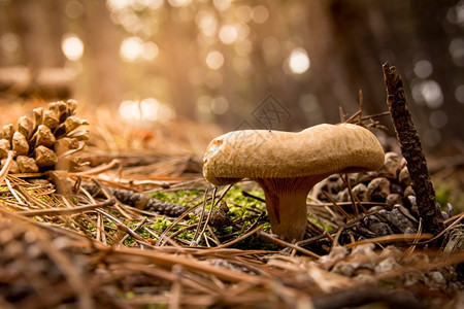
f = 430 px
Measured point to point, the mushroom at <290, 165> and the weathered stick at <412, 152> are 6.2cm apart.
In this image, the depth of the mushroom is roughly 18.4cm.
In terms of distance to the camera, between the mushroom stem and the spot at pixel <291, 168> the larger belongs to the mushroom stem.
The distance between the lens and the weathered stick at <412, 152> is 20.0cm.
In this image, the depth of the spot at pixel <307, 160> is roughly 18.4cm.
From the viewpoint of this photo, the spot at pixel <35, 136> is 24.8cm away.
